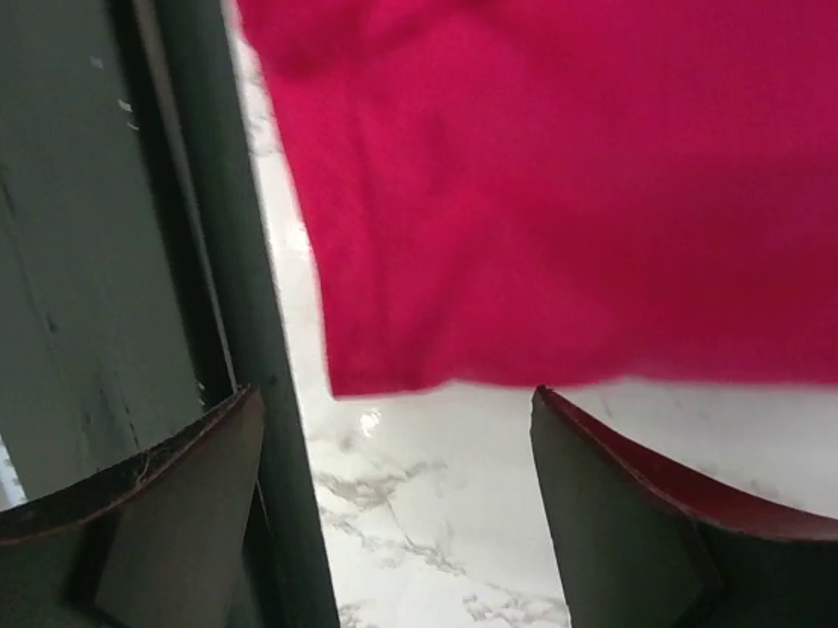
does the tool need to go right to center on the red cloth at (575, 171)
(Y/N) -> Y
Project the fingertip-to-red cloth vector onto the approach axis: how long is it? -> 1.7 inches
